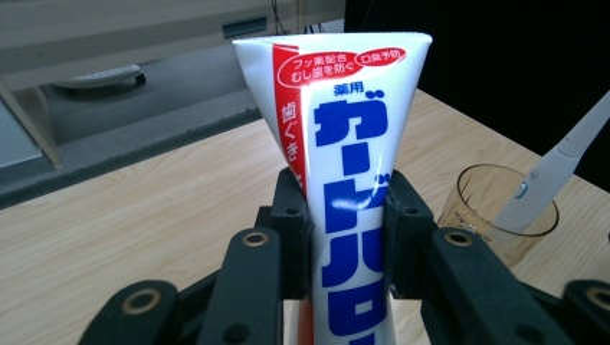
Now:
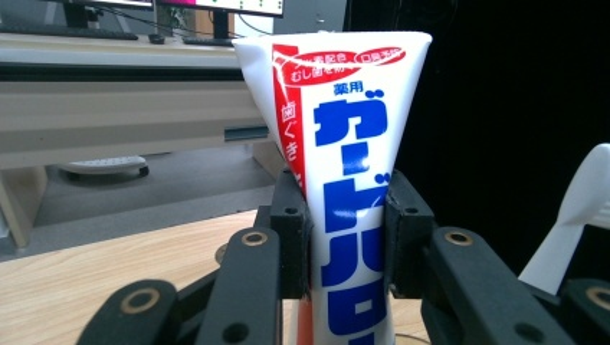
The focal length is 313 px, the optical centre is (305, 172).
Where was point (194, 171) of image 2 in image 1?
[192, 74]
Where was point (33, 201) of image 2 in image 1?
[46, 121]
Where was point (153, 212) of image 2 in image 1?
[165, 119]
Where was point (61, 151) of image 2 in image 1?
[64, 66]
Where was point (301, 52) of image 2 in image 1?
moved
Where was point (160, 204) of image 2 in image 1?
[169, 111]
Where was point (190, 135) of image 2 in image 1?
[189, 35]
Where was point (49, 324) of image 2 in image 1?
[207, 197]
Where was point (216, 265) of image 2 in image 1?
hidden
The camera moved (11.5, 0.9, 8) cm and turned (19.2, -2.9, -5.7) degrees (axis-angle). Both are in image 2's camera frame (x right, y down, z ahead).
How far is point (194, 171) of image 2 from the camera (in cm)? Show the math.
In image 1: (192, 74)
Lens distortion: small
Without the rotation = (192, 74) rotated by (-19.2, 2.9, 5.7) degrees = (219, 173)
Disparity in x = 219 - 194 = 25 px
Pixels from centre = 219 - 305 = -86 px
Depth = (focal length * move right - pixels from centre * move ahead) / disparity = (313 * 11.5 - (-86) * 8) / 25 = (3599.5 - (-688)) / 25 = 4287.5 / 25 = 171.5 cm
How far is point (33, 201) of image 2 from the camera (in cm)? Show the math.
In image 1: (46, 121)
Lens distortion: small
Without the rotation = (46, 121) rotated by (-19.2, 2.9, 5.7) degrees = (75, 203)
Disparity in x = 75 - 33 = 42 px
Pixels from centre = 75 - 305 = -230 px
Depth = (focal length * move right - pixels from centre * move ahead) / disparity = (313 * 11.5 - (-230) * 8) / 42 = (3599.5 - (-1840)) / 42 = 5439.5 / 42 = 129.5 cm
